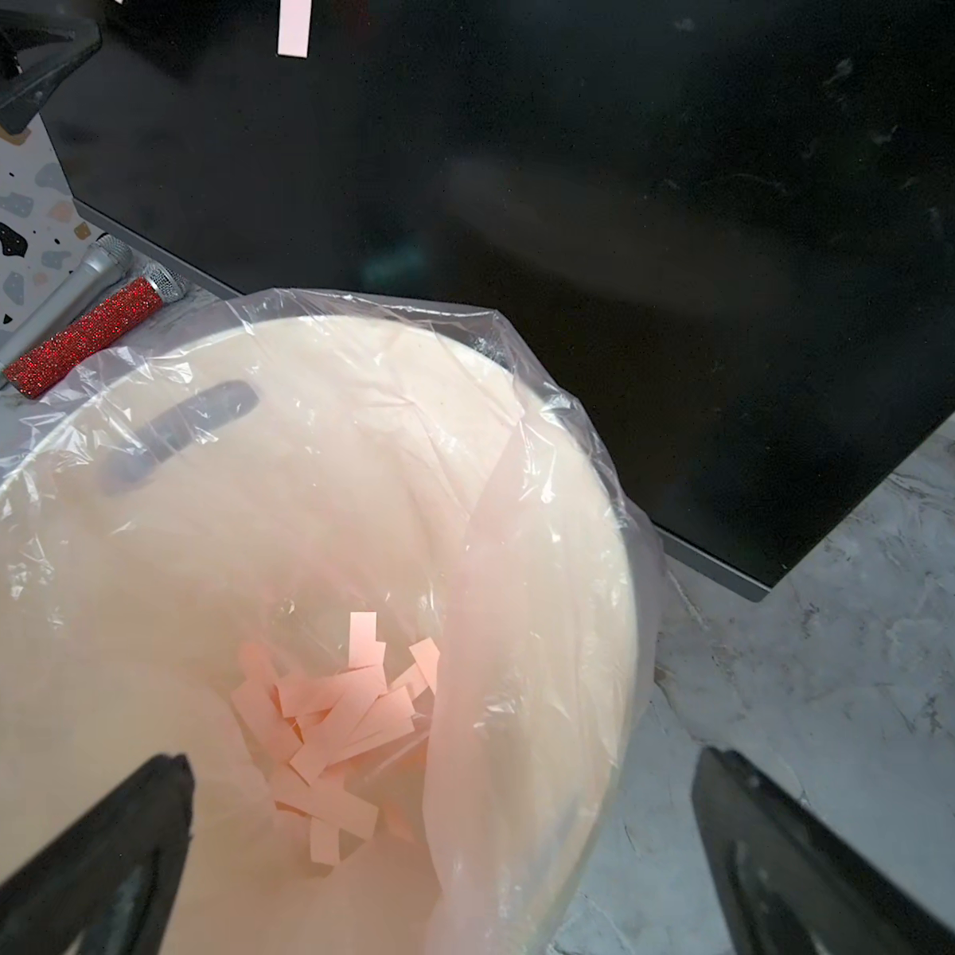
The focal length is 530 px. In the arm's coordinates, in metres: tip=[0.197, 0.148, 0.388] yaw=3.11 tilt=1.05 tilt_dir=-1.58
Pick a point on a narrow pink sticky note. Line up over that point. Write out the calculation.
Narrow pink sticky note: pixel (270, 730)
Going straight down, the gripper lands at: (460, 815)
Error right in the picture ≈ -0.123 m
Error up in the picture ≈ 0.049 m
Picture right, in the arm's axes = (cos(yaw), sin(yaw)) = (cos(3.11), sin(3.11)) = (-1.000, 0.032)
Picture up, in the arm's axes = (-sin(yaw), cos(yaw)) = (-0.032, -1.000)
Move = error right × picture right + error up × picture up = -0.123 × (-1.000, 0.032) + 0.049 × (-0.032, -1.000) = (0.121, -0.053) m
New position = tip + move = (0.197, 0.148) + (0.121, -0.053) = (0.318, 0.095) m
Distance to move = √(0.121² + (-0.053)²) = 0.132 m
Lined up before the move (within 0.02 m)? 0.132 ≥ 0.02, so no
